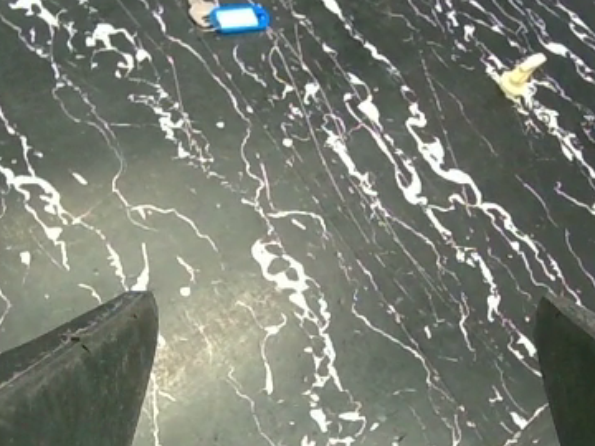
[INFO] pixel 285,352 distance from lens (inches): 15.7
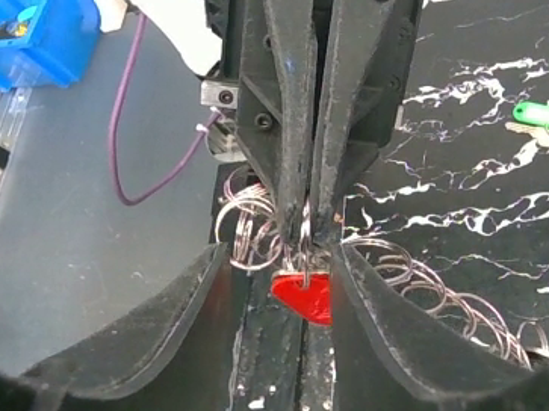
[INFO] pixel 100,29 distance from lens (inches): 35.9
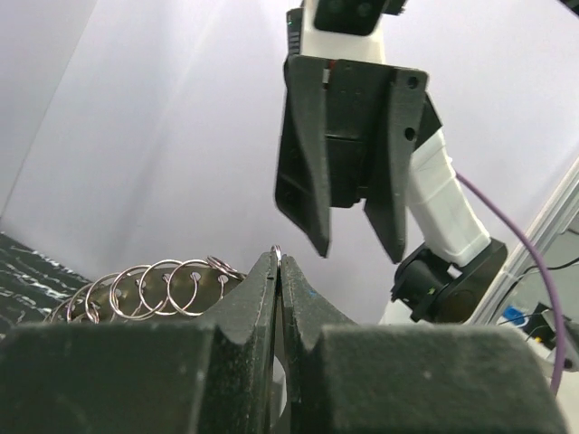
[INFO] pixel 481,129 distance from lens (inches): 27.9
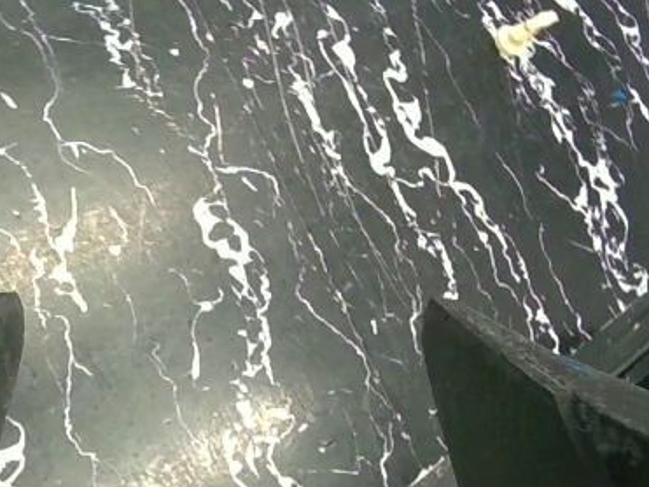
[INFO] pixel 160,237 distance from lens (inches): 14.3
